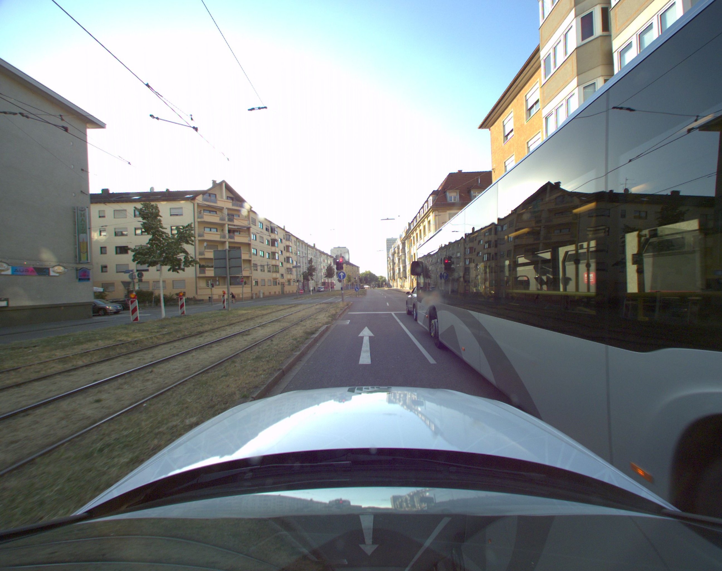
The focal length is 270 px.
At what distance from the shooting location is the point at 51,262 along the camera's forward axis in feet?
58.2

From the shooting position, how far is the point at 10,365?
6177mm

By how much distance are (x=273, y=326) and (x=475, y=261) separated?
8.10m

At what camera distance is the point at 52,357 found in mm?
6843

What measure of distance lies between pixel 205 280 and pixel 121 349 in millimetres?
39538

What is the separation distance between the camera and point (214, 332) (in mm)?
10147

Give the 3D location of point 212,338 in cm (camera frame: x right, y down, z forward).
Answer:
(-497, 174, 875)

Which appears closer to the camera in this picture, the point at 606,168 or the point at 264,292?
the point at 606,168

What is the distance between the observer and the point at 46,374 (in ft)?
17.5

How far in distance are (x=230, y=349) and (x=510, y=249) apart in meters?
6.82

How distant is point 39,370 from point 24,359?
80.4 inches

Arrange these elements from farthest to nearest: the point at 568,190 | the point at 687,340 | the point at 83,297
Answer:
the point at 83,297
the point at 568,190
the point at 687,340

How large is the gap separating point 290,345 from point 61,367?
4834 mm

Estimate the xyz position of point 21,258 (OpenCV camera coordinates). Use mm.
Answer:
(-20616, -1518, 16162)

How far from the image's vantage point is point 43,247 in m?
17.3

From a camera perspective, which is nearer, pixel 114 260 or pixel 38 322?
pixel 38 322

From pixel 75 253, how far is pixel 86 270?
132cm

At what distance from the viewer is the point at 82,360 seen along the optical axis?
20.8 feet

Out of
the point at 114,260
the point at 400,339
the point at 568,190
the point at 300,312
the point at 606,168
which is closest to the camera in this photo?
the point at 606,168

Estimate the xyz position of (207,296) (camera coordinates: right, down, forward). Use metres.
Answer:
(-24.30, 1.88, 41.39)

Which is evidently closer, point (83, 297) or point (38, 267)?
point (38, 267)

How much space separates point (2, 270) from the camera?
1524 centimetres

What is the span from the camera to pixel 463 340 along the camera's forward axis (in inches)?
179
